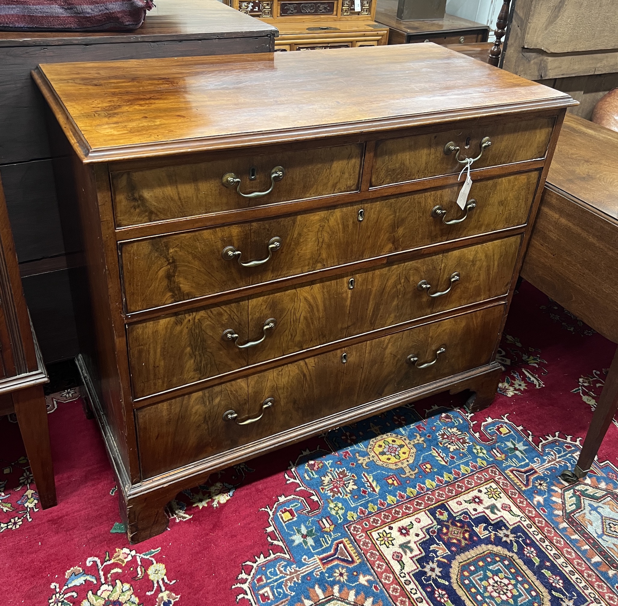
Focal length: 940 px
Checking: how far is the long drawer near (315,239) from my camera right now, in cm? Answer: 193.9 cm.
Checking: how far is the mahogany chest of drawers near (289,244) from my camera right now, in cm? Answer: 191.8 cm.
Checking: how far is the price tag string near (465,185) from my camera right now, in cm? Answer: 201.8 cm.
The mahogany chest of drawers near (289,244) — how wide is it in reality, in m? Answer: 1.172 m.
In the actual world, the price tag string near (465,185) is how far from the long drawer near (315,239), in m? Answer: 0.355 m.
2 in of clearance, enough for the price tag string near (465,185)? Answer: Yes.
